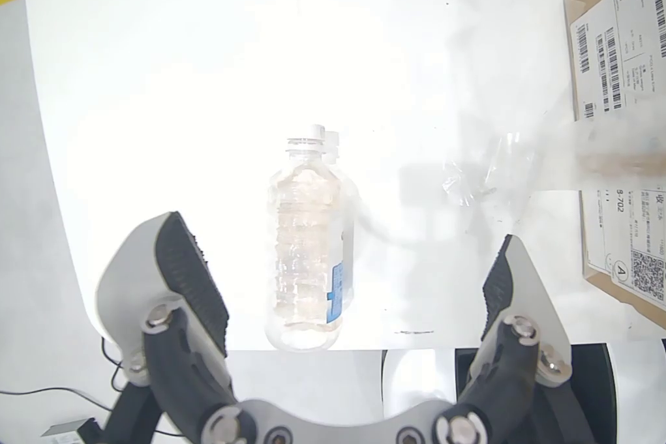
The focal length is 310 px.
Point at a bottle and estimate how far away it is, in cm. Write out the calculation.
Location: (305, 194)
Endpoints: (304, 350), (307, 127)
Size in pixels = √((307 - 304)² + (350 - 127)²) = 223 px
Actual size ≈ 17.3 cm
Depth = focal length × actual size / size in pixels = 310 × 17.3 / 223 = 24.0 cm
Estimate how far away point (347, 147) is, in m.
0.276
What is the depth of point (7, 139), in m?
1.039
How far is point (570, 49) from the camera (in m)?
0.240
